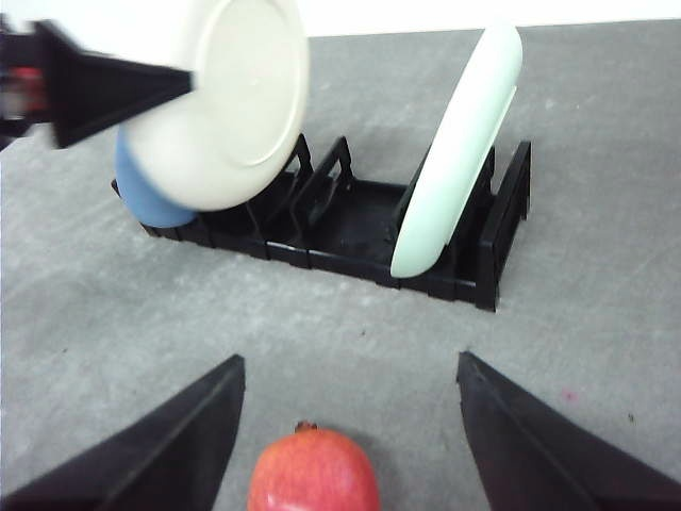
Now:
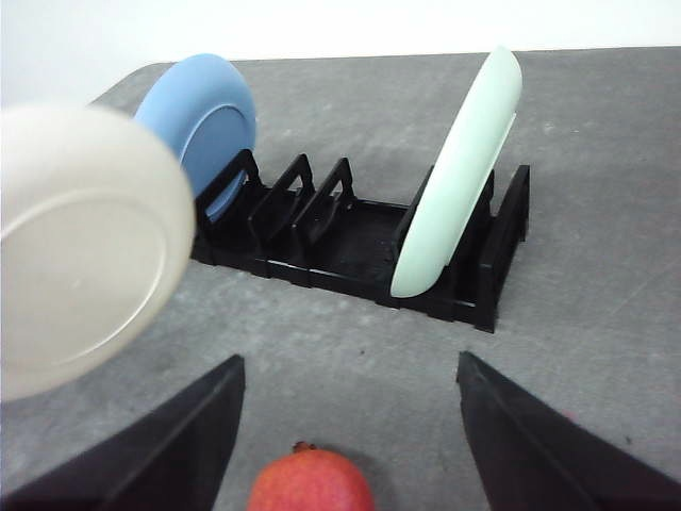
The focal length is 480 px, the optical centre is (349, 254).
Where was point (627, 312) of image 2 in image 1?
[629, 289]
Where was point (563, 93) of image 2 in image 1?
[565, 68]
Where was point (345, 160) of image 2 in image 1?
[343, 139]
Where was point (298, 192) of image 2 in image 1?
[296, 173]
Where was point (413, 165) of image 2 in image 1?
[412, 144]
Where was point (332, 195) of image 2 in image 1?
[330, 175]
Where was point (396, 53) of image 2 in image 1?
[394, 30]
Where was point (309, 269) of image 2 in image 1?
[308, 251]
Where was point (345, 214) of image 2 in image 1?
[344, 195]
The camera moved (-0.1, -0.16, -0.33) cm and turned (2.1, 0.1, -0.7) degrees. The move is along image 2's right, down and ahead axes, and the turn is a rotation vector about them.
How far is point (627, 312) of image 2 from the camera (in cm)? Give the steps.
Same point in image 1: (629, 289)
Lens distortion: small
With the camera's turn undone = (629, 289) rotated by (-2.1, -0.1, 0.7) degrees = (628, 310)
Parallax in y = 310 - 312 = -2 px, too small to triangulate
Depth ~ 36.7 cm
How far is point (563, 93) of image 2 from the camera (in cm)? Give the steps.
Same point in image 1: (565, 68)
Lens distortion: small
With the camera's turn undone = (565, 68) rotated by (-2.1, -0.1, 0.7) degrees = (563, 91)
Parallax in y = 91 - 93 = -2 px, too small to triangulate
Depth ~ 57.9 cm
